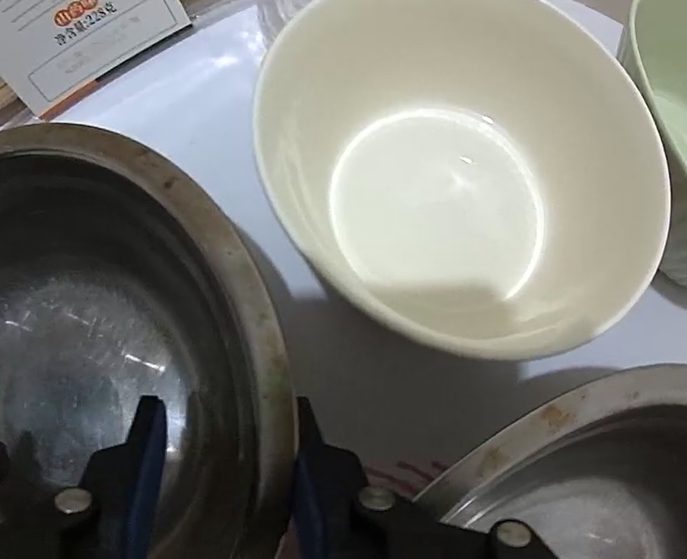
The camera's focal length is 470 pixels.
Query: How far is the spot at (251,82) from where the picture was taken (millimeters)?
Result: 186 millimeters, roughly.
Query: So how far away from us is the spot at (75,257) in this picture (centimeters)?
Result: Roughly 14.0 centimeters from the viewpoint.
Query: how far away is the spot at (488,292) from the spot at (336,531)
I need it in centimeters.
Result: Just about 10.2 centimeters.
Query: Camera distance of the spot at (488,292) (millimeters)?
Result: Its depth is about 153 millimeters.
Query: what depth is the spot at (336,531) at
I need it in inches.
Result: It's roughly 2.9 inches from the lens.
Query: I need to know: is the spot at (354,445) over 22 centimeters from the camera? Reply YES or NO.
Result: NO
